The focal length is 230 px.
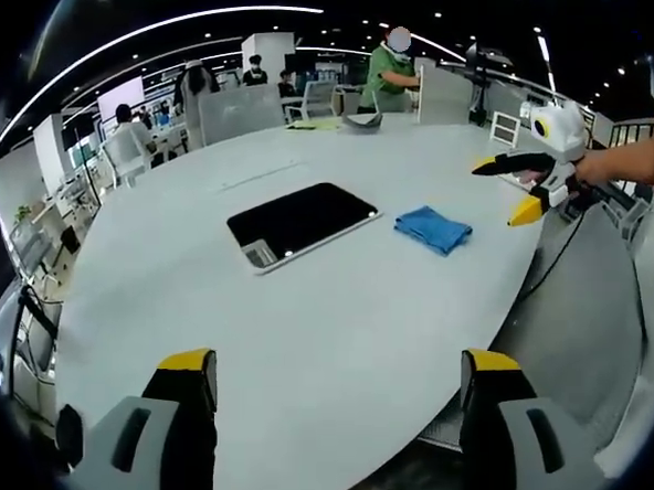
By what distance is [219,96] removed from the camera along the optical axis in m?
0.964

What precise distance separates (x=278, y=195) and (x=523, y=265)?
1.607 ft

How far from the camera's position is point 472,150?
2.582 feet

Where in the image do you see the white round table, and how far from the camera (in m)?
[296, 333], 0.240 m

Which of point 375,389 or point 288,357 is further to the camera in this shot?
point 288,357

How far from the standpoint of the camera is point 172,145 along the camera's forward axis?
2249 millimetres

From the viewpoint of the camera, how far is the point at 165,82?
3.589 meters

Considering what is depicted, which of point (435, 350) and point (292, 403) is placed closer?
point (292, 403)

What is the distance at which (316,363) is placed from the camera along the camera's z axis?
0.212m

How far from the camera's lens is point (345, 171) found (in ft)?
1.870

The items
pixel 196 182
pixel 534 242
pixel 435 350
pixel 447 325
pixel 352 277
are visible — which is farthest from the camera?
pixel 196 182

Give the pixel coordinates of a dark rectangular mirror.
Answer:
(303, 221)

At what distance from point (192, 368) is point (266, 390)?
0.461 ft

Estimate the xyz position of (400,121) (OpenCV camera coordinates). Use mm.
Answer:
(423, -720, 1184)

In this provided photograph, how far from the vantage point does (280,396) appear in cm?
18.5

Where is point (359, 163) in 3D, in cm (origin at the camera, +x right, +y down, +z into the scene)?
(8.8, -22.3, 61.2)

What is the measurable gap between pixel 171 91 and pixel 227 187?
594.1 cm

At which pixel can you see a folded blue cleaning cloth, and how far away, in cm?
(433, 230), 34.5 cm

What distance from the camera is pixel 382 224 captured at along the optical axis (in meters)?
0.387

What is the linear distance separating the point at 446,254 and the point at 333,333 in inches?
8.31
